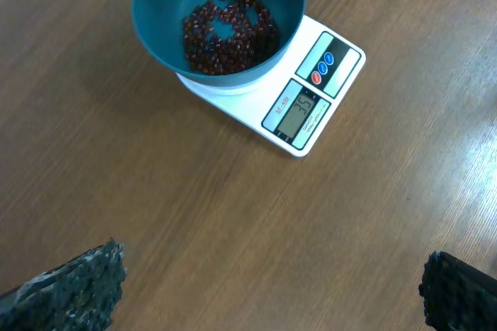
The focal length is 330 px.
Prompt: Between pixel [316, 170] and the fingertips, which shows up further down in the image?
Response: the fingertips

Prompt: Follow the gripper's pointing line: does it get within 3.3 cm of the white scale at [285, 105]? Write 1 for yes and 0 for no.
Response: 0

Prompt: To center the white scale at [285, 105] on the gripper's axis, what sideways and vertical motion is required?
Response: 0.8 cm right, then 4.5 cm down

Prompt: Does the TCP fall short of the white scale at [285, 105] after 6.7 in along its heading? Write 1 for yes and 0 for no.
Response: 1

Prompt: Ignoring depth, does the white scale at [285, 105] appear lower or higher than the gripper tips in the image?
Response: higher

